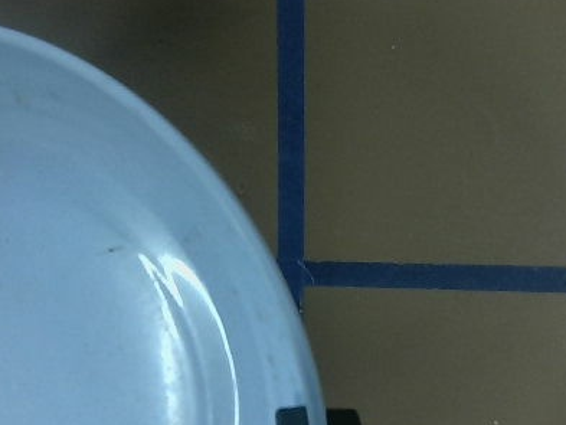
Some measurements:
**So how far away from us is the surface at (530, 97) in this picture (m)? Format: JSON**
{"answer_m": 0.240}

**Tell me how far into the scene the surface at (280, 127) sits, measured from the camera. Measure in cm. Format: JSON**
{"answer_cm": 24.9}

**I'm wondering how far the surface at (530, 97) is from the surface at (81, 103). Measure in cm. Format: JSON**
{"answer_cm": 15.9}

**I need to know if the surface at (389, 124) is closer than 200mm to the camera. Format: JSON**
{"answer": false}

